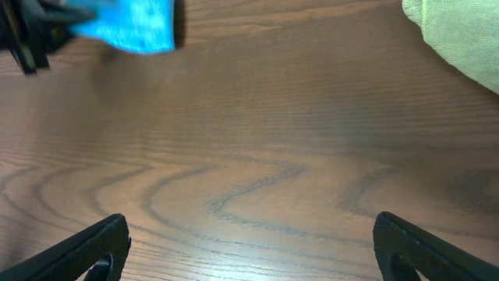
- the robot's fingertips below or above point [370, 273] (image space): above
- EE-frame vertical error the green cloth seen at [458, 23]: up: 7.3 centimeters
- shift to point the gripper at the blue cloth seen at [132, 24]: left: 16.5 centimeters / up: 7.2 centimeters
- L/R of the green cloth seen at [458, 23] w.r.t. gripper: right
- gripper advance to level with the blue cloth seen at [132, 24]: 32.1 centimeters
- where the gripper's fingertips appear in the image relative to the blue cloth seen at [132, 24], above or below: below
